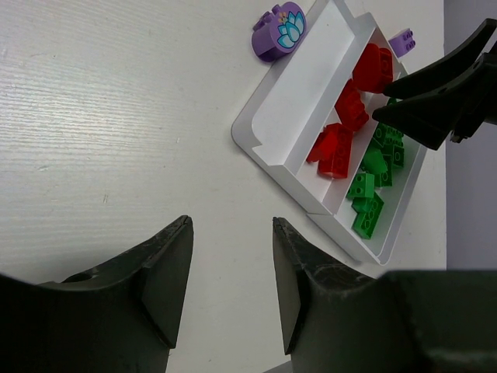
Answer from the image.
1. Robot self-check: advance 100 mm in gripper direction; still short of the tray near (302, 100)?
Yes.
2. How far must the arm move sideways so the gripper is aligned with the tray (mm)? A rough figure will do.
The horizontal offset in the image from the tool tip to the tray is 77 mm to the right.
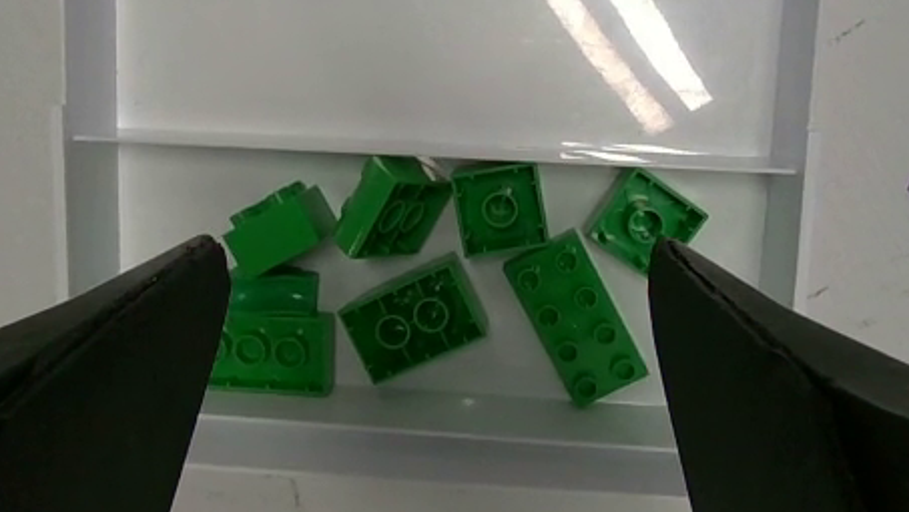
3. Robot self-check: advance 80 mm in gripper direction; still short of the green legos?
No.
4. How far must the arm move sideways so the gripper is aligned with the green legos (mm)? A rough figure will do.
The horizontal offset in the image from the tool tip to the green legos is 16 mm to the left.
